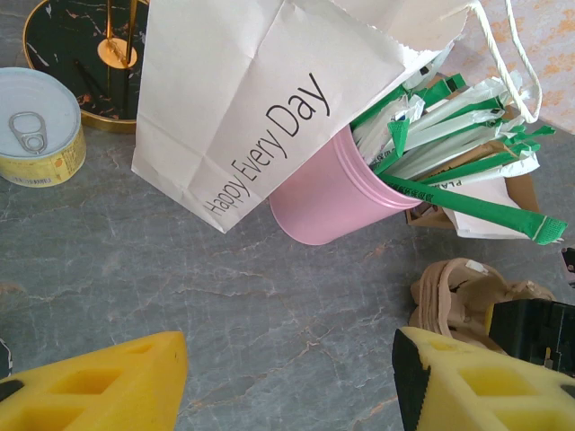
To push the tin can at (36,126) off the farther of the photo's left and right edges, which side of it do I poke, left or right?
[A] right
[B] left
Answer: B
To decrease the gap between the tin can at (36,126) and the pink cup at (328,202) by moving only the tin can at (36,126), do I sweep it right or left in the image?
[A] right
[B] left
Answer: A
